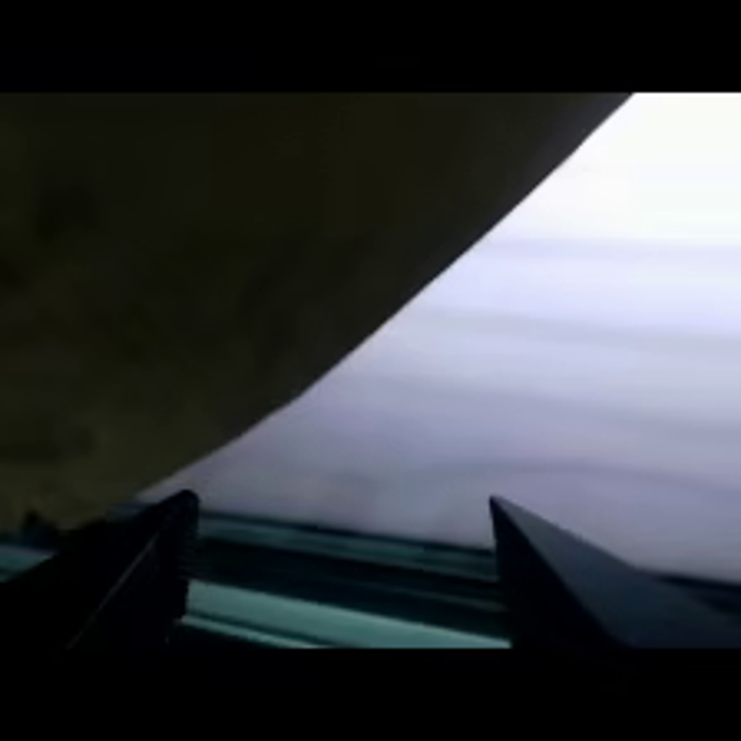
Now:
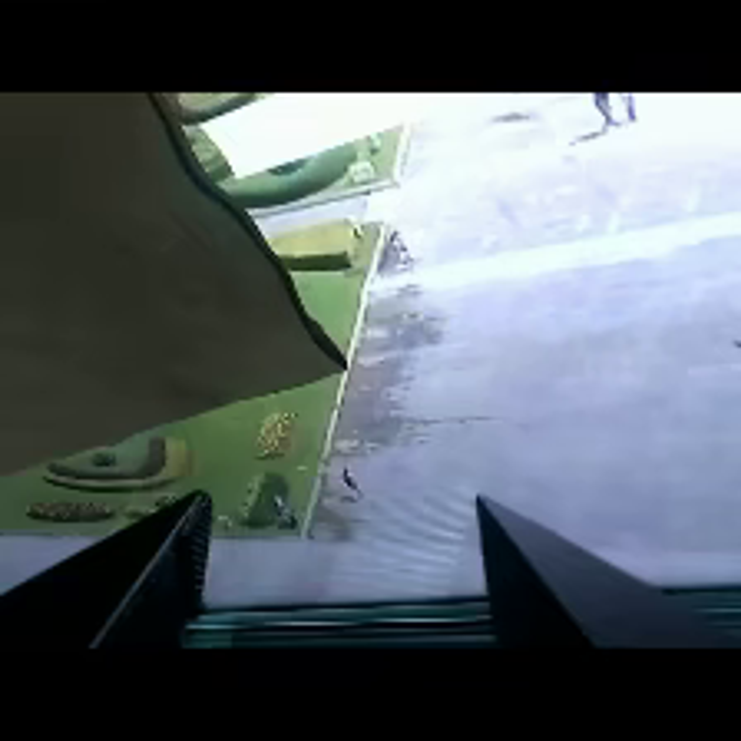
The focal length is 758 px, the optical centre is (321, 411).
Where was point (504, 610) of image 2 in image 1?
on the gripper
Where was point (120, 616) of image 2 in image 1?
on the gripper
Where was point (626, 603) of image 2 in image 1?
on the gripper
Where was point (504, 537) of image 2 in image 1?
on the gripper
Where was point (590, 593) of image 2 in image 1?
on the gripper
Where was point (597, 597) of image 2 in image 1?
on the gripper
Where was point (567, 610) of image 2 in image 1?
on the gripper
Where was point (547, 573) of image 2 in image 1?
on the gripper
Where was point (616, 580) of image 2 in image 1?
on the gripper
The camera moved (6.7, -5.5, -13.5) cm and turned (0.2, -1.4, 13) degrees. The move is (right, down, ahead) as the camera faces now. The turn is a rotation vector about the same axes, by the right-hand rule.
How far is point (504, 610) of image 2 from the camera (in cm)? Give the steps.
Same point in image 1: it moves with the camera, so can't triangulate
Depth ~ 14.7 cm
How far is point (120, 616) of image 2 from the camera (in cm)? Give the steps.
Same point in image 1: it moves with the camera, so can't triangulate
Depth ~ 11.8 cm
